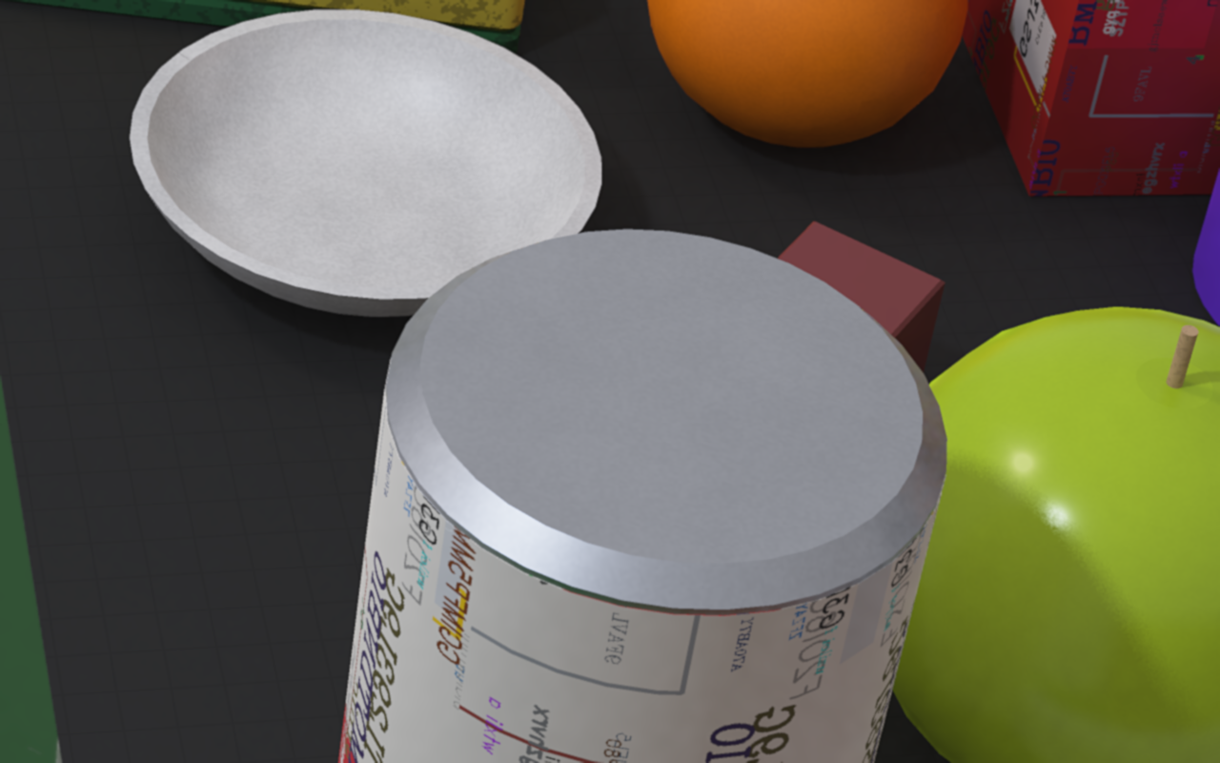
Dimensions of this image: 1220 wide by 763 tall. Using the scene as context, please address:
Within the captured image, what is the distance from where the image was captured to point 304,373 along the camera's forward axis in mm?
668

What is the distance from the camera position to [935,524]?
1.891ft

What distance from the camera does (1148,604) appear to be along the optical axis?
561mm

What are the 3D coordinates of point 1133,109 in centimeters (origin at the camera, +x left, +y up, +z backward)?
(-9.7, 5.1, -72.3)

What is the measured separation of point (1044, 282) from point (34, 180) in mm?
184

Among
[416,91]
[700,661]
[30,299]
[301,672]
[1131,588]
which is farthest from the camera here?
[416,91]

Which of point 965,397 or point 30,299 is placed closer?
point 965,397

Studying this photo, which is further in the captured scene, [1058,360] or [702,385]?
[1058,360]

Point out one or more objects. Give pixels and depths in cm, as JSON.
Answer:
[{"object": "bowl", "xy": [360, 155], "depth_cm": 71.0}]

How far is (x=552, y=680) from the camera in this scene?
49.2cm

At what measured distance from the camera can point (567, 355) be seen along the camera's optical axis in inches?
20.02

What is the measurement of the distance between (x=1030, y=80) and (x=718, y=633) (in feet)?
0.884

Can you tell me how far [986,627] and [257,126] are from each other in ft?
0.659

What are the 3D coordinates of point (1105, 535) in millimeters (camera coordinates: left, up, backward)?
(-72, -22, -563)

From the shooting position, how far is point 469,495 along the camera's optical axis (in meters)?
0.487

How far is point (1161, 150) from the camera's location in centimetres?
73.1

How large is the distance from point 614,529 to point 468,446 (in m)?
0.023

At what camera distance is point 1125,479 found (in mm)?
566
